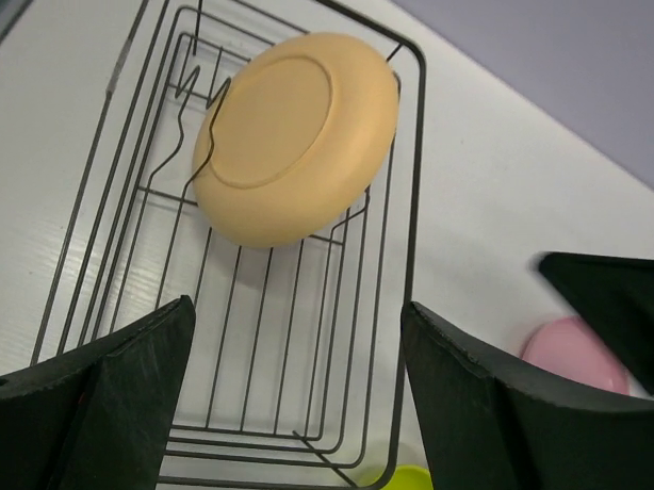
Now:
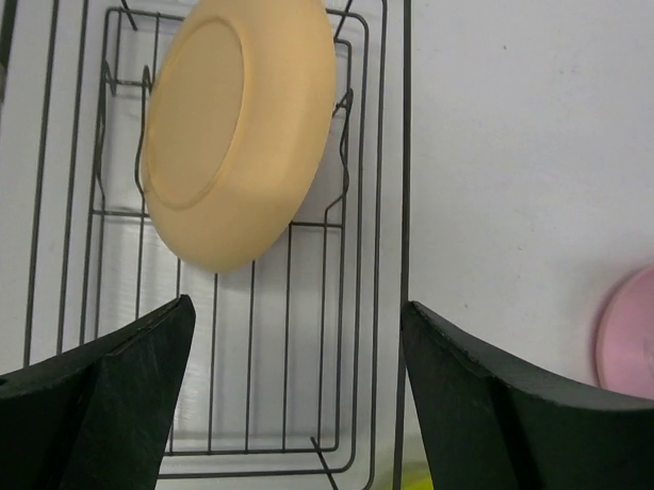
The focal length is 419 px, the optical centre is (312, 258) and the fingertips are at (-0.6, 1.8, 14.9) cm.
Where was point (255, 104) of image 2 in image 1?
[339, 120]
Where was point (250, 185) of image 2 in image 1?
[318, 180]
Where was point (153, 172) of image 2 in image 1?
[215, 159]
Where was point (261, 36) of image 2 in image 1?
[348, 75]
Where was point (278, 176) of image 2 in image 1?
[341, 178]
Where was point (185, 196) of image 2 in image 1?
[251, 179]
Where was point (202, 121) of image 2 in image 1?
[280, 126]
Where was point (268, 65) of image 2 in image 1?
[353, 95]
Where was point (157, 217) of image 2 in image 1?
[208, 195]
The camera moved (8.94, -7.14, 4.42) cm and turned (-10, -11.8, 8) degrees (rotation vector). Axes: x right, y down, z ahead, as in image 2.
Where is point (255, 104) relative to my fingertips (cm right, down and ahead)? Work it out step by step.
Same point in image 1: (339, 120)
Lens distortion: small
Corrected for the turn = (339, 120) rotated by (10, 11.8, -8) degrees = (406, 18)
Parallax in x = 406 - 255 = 151 px
Pixels from centre = 406 - 312 = 94 px
Depth = (focal length · move right - pixels from centre · move ahead) / parallax = (419 · 8.94 - 94 · 4.42) / 151 = (3745.86 - 415.48) / 151 = 3330.38 / 151 = 22.1 cm
Right of the camera = (x - centre x) · depth / focal length = (255 - 312) · 22.1 / 419 = -3.0 cm
Down from the camera = (y - centre y) · depth / focal length = (104 - 258) · 22.1 / 419 = -8.1 cm
Offset = (right, down, depth) - fingertips = (-3.0, -8.1, 22.1) - (-0.6, 1.8, 14.9) = (-2.4, -9.9, 7.2) cm
Between the fingers? no
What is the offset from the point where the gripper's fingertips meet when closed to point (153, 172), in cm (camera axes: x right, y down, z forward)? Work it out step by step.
Same point in image 1: (215, 159)
Lens distortion: small
Corrected for the turn = (215, 159) rotated by (10, 11.8, -8) degrees = (282, 91)
Parallax in x = 282 - 153 = 129 px
Pixels from centre = 282 - 312 = -30 px
Depth = (focal length · move right - pixels from centre · move ahead) / parallax = (419 · 8.94 - (-30) · 4.42) / 129 = (3745.86 - (-132.6)) / 129 = 3878.46 / 129 = 30.1 cm
Right of the camera = (x - centre x) · depth / focal length = (153 - 312) · 30.1 / 419 = -11.4 cm
Down from the camera = (y - centre y) · depth / focal length = (172 - 258) · 30.1 / 419 = -6.2 cm
Offset = (right, down, depth) - fingertips = (-11.4, -6.2, 30.1) - (-0.6, 1.8, 14.9) = (-10.8, -8.0, 15.2) cm
Between the fingers? no
